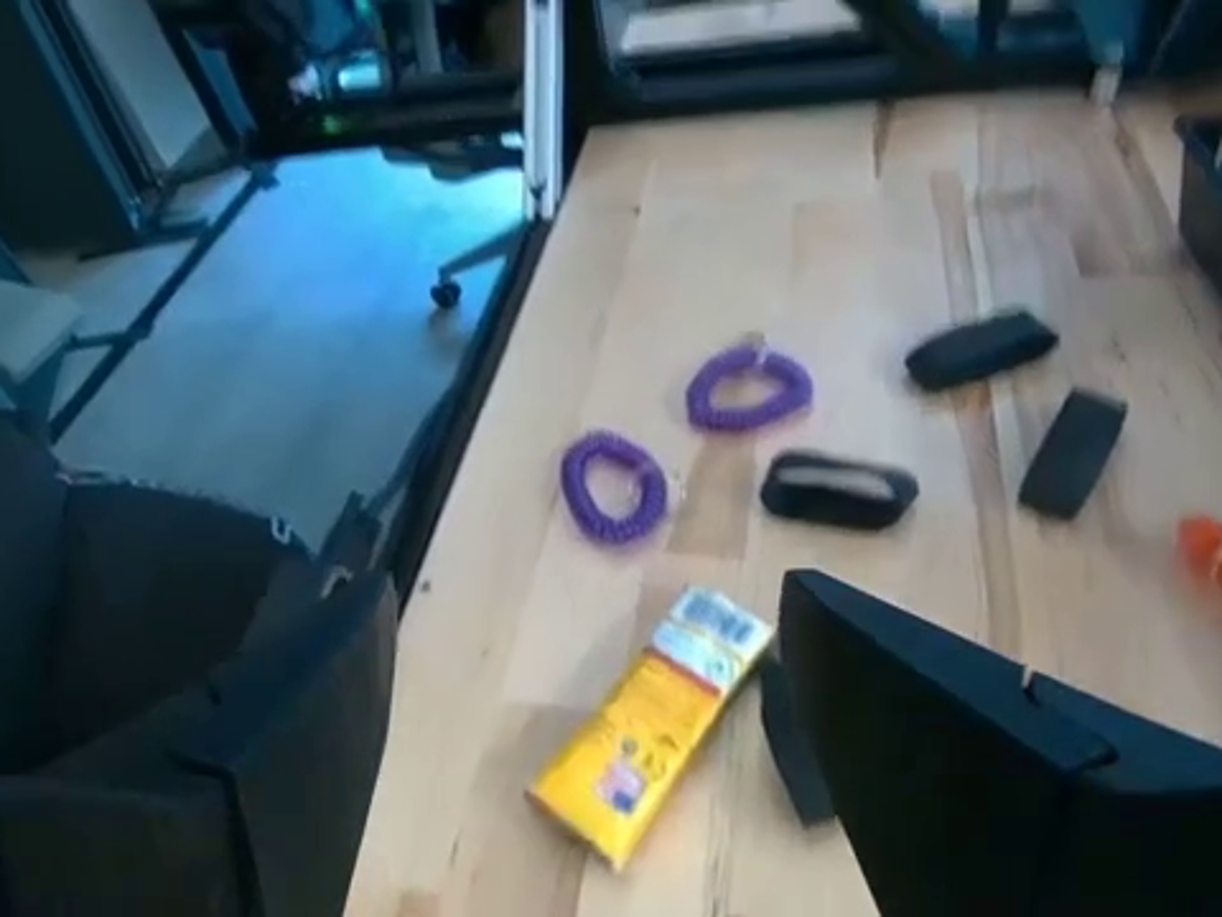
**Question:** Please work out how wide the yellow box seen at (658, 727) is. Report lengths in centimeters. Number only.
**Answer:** 3.3

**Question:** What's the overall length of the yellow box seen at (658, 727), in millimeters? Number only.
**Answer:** 96

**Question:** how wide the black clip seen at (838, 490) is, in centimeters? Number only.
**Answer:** 2.7

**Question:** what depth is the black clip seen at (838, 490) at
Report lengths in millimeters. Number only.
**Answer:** 316

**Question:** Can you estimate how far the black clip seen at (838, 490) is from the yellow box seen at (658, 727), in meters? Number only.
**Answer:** 0.118

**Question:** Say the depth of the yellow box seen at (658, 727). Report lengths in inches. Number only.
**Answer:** 10.5

